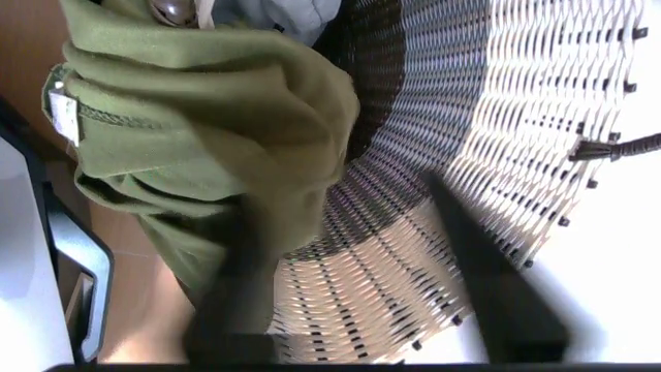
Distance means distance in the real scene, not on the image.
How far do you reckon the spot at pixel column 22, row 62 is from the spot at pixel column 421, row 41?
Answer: 54.7 centimetres
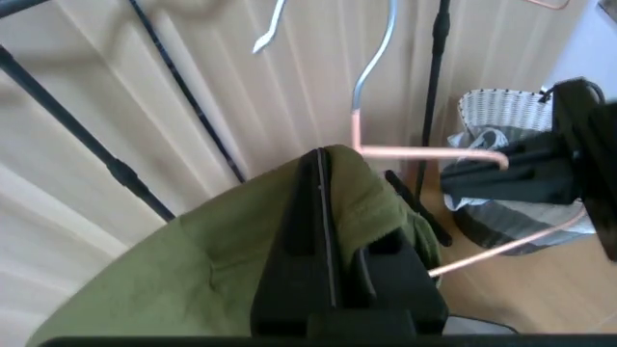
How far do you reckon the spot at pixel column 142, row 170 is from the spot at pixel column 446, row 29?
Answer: 81.6 centimetres
